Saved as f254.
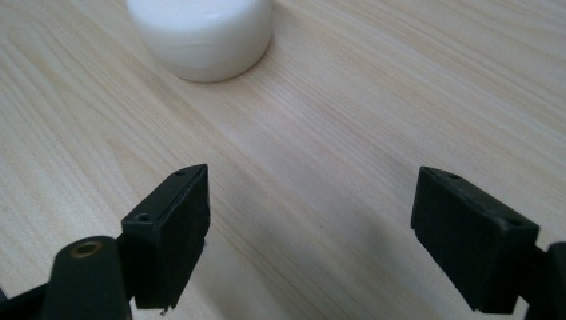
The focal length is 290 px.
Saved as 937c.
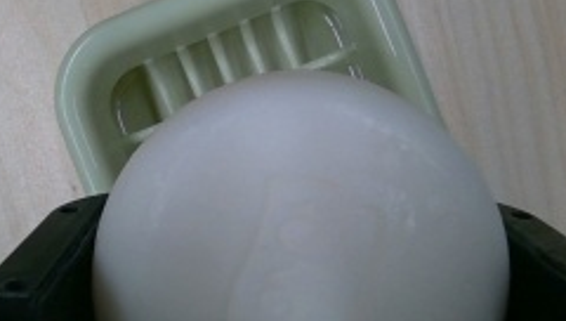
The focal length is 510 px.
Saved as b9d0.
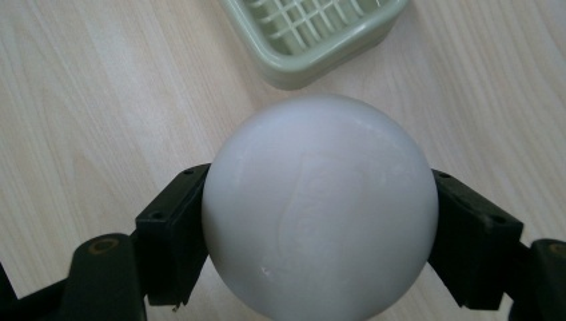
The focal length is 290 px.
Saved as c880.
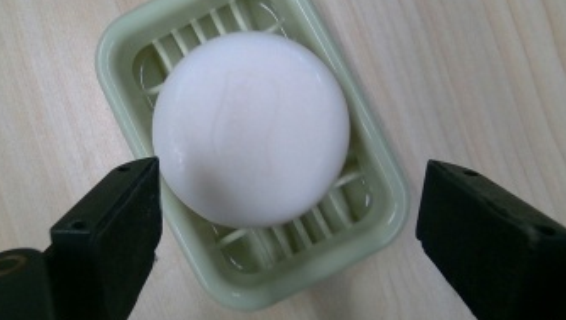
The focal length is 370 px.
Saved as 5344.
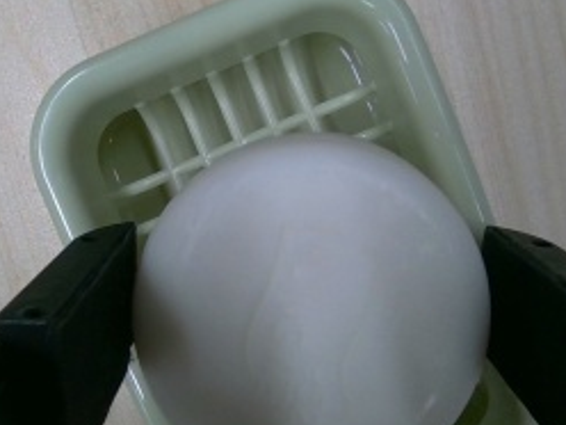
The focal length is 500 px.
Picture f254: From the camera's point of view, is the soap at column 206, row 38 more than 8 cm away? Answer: Yes
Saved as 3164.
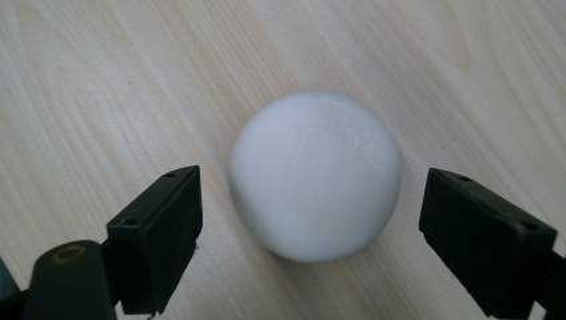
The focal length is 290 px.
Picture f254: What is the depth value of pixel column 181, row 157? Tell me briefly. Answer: Roughly 13.5 cm.
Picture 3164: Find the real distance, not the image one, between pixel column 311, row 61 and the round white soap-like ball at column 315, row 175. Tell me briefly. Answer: Straight line: 6.7 cm.
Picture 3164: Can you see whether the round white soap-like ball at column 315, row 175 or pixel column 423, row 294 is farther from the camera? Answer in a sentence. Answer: It would be pixel column 423, row 294.
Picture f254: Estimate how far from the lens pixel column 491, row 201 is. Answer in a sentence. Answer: The camera is 6.9 cm from pixel column 491, row 201.
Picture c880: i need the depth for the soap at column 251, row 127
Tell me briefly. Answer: Around 11.2 cm.
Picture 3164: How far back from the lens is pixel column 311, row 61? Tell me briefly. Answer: Depth: 14.3 cm.
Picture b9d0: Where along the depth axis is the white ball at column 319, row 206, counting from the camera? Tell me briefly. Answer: Estimated at 6.8 cm.
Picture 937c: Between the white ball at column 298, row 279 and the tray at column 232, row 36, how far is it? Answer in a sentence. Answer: They're about 7.9 cm apart.
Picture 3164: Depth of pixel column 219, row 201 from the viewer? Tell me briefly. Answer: 13.9 cm.
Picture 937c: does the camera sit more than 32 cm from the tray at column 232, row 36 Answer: No
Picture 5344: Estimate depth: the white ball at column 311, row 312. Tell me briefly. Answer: Depth: 6.9 cm.
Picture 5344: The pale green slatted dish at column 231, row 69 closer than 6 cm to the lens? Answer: No
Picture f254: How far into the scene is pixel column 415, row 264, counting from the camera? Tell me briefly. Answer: Approximately 11.6 cm.
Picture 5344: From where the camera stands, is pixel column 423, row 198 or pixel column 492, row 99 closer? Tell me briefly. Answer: Pixel column 423, row 198, by the look of it.
